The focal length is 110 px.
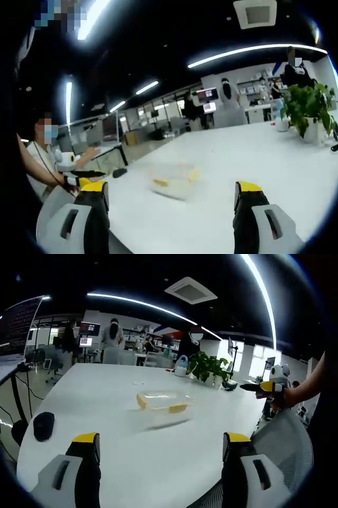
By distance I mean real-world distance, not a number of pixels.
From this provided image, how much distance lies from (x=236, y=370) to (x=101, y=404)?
18.653ft

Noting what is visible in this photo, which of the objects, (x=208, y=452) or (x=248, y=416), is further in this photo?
(x=248, y=416)

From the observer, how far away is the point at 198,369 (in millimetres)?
963

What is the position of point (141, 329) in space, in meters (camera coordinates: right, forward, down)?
(-1.341, 5.628, -2.910)

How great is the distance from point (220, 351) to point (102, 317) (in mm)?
6346

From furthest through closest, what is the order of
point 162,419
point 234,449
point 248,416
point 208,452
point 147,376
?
point 147,376 > point 248,416 > point 162,419 > point 208,452 > point 234,449

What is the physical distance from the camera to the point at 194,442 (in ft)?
0.826

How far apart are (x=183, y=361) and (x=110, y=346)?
2.017 metres

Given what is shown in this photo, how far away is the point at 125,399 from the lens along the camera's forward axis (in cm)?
41.4

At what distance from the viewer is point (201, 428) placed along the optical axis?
318mm

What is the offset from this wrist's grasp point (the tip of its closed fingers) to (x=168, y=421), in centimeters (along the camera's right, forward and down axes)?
(0.9, 20.9, 7.1)

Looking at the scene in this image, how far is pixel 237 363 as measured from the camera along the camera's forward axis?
4588 mm

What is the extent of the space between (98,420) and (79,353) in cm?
344.9

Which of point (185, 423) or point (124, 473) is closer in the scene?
point (124, 473)

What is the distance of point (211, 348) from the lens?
5.616 m

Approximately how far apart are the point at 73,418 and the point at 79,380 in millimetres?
352

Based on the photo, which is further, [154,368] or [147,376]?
[154,368]

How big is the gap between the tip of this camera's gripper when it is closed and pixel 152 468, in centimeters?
11.8

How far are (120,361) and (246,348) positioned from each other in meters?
5.503

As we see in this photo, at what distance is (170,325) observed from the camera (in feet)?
17.981

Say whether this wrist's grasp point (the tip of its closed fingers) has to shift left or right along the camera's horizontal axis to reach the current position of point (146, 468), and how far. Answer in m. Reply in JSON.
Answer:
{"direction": "left", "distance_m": 0.033}

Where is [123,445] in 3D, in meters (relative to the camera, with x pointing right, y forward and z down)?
(-0.092, 0.202, 0.136)

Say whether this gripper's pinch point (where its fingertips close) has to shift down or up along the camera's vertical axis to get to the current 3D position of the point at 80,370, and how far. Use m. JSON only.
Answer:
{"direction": "up", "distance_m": 0.132}

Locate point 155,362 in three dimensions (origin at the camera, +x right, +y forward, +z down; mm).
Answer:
(-281, 3121, -559)

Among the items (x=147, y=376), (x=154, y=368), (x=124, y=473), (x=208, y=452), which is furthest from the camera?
(x=154, y=368)

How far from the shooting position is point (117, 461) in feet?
0.517

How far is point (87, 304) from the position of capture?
3.196 m
